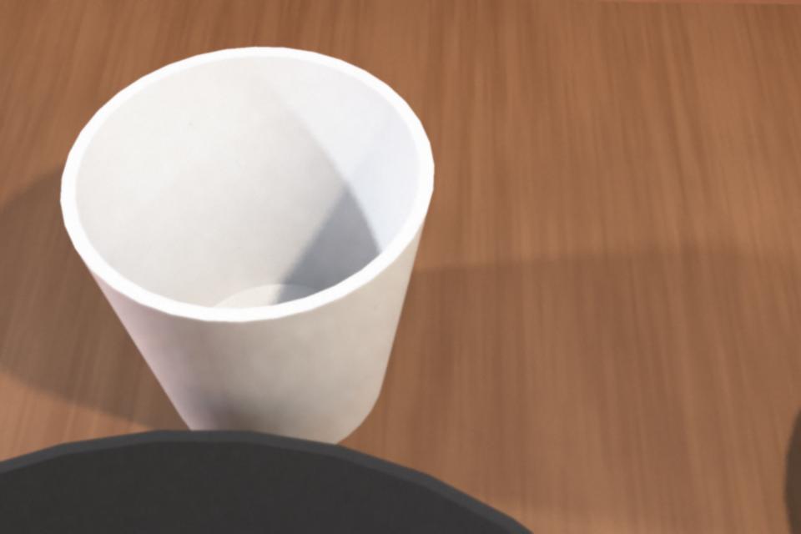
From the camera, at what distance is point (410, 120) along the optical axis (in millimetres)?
295

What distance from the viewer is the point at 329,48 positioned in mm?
429

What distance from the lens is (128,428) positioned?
0.335 meters

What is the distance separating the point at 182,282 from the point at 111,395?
3.7cm

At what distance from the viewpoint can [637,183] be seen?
389mm

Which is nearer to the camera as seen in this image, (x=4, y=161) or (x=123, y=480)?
(x=123, y=480)

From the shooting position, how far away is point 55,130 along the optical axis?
1.331ft

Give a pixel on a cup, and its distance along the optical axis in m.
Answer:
[255, 229], 0.346 m

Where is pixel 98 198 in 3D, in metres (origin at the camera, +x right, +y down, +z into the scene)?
(-0.071, -0.016, 0.296)

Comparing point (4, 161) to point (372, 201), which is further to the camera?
point (4, 161)

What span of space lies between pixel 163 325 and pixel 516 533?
0.286 feet

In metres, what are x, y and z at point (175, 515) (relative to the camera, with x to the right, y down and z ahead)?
(-0.052, 0.057, 0.288)

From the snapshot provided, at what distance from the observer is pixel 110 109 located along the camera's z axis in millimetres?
298

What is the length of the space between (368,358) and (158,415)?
70 millimetres

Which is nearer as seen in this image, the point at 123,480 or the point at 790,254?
the point at 123,480

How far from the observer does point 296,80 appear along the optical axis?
0.313m

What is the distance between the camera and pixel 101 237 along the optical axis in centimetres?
29.4

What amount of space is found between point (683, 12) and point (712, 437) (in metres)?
0.173
